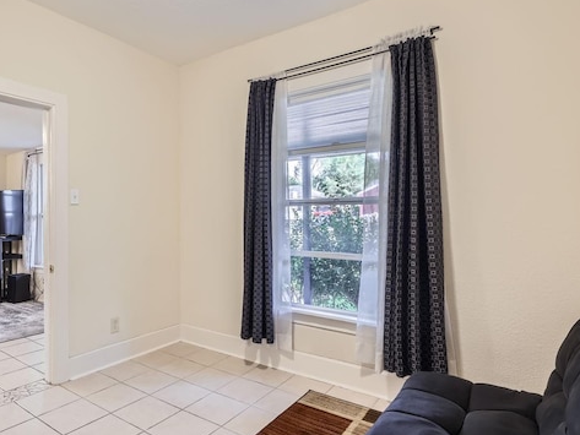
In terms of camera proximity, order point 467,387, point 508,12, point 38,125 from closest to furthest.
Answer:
point 467,387 < point 508,12 < point 38,125

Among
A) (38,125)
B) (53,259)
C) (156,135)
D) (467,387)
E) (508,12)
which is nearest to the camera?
(467,387)

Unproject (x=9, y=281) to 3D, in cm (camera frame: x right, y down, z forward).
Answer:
(-438, 99, 550)

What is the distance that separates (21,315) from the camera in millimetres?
4731

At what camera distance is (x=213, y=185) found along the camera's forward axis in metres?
3.37

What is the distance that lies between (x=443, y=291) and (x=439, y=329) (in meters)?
0.22

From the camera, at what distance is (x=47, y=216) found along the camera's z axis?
2637 mm

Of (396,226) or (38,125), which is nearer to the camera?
(396,226)

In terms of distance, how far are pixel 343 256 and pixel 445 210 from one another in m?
0.79

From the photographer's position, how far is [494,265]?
2227mm

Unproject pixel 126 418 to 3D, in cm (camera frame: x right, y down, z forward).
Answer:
(-100, 123, 221)

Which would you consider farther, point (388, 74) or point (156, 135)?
point (156, 135)

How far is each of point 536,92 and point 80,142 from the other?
3.05m

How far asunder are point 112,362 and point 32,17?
2666 millimetres

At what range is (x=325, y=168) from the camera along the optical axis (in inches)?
114

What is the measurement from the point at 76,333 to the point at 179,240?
1.23 m

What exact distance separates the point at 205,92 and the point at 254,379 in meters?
2.53

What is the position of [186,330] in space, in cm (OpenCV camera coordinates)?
(-102, 111, 357)

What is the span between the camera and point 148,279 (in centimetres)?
333

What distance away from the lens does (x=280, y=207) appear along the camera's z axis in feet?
9.48

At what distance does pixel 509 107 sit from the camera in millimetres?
2178

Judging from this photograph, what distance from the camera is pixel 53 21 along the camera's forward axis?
2.60 metres

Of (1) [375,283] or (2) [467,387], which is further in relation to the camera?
(1) [375,283]
